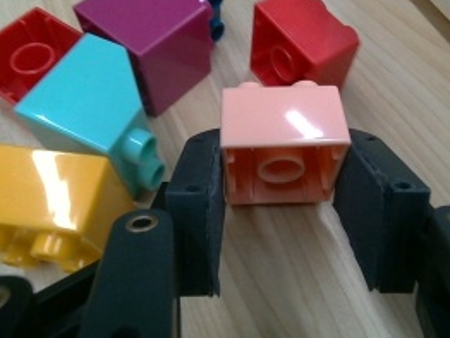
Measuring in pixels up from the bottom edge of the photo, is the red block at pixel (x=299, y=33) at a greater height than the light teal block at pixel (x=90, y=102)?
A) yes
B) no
A
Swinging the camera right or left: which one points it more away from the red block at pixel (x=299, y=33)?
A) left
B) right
A
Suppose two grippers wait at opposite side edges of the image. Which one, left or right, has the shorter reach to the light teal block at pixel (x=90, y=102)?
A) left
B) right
A
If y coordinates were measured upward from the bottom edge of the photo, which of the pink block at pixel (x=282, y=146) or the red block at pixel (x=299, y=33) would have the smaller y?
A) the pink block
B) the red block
A
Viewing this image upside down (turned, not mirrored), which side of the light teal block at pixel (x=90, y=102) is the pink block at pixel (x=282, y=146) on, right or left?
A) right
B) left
B
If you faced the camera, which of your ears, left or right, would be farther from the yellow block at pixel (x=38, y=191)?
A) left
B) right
A
